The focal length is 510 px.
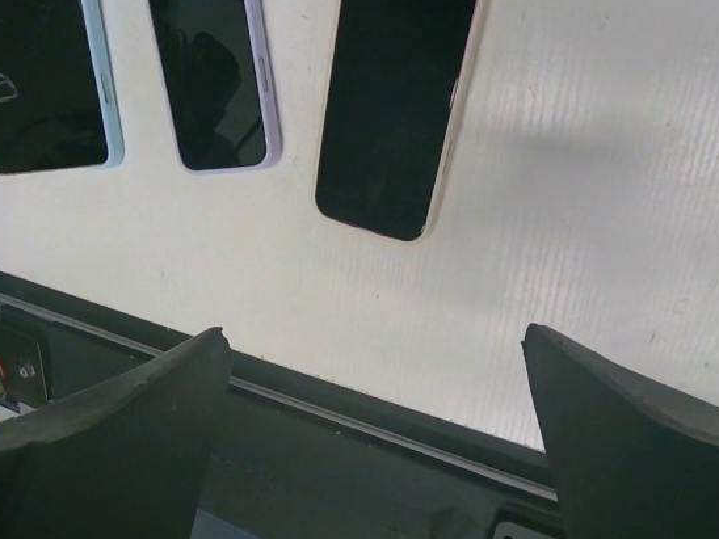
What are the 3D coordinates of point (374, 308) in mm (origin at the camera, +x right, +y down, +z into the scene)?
(10, 25, 322)

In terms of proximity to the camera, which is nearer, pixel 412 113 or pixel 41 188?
pixel 412 113

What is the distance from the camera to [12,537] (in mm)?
63

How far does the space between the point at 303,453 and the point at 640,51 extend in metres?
0.33

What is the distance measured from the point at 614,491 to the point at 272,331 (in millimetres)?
291

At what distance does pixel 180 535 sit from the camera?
0.370ft

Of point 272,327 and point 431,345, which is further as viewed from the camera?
point 272,327

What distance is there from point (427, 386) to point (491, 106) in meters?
0.17

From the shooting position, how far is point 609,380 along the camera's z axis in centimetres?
9.5

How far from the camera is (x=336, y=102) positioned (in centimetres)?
28.4

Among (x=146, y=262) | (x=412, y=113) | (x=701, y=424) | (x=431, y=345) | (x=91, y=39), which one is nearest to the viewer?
(x=701, y=424)

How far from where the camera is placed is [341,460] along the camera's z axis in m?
0.36

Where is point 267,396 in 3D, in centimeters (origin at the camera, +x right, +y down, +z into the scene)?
(-6.9, 9.5, 38.1)

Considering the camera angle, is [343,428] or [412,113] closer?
[412,113]

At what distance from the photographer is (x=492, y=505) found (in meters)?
0.32

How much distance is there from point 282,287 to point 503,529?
8.46 inches

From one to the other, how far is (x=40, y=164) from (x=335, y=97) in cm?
26.2

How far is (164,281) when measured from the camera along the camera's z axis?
38.9 cm

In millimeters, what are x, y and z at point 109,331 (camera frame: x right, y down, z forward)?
(-212, 52, 437)

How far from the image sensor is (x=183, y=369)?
115 mm

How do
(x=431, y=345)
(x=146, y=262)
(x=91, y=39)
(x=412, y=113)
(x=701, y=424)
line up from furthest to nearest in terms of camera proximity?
(x=146, y=262)
(x=91, y=39)
(x=431, y=345)
(x=412, y=113)
(x=701, y=424)

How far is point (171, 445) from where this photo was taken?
0.11 m

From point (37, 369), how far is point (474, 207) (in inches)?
16.90
